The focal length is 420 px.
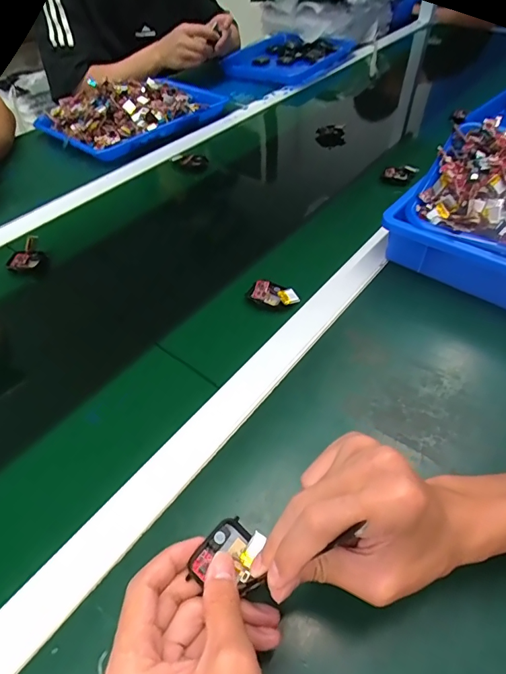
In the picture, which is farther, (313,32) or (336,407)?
(313,32)

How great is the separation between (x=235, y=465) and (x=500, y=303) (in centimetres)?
34.6

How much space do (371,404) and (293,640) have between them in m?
0.201

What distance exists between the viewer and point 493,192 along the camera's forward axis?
475 millimetres

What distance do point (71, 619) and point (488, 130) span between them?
0.694m

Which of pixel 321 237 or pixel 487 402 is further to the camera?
pixel 321 237

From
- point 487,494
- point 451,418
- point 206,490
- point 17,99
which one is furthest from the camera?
point 17,99

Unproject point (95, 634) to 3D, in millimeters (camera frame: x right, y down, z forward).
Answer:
(-104, 198, 276)

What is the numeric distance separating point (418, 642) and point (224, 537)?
138 millimetres

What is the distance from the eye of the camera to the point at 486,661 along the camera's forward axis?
0.846 ft

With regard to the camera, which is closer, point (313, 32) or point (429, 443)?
point (429, 443)

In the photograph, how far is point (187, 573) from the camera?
265 millimetres

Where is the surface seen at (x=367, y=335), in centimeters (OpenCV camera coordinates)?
(12.4, -0.2, 45.3)

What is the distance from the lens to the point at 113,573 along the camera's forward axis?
0.982 ft

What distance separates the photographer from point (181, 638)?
251mm

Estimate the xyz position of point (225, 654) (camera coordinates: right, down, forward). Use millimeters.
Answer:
(-14, 159, 208)

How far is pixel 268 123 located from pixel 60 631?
239.8 centimetres

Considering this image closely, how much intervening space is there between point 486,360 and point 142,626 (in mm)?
395

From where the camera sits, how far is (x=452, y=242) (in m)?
0.452

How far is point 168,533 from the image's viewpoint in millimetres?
320

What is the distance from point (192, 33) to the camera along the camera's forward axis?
90.5cm

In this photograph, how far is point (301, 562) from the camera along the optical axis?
0.211 meters

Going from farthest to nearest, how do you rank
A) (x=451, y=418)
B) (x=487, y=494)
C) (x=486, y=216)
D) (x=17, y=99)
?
(x=17, y=99), (x=486, y=216), (x=451, y=418), (x=487, y=494)
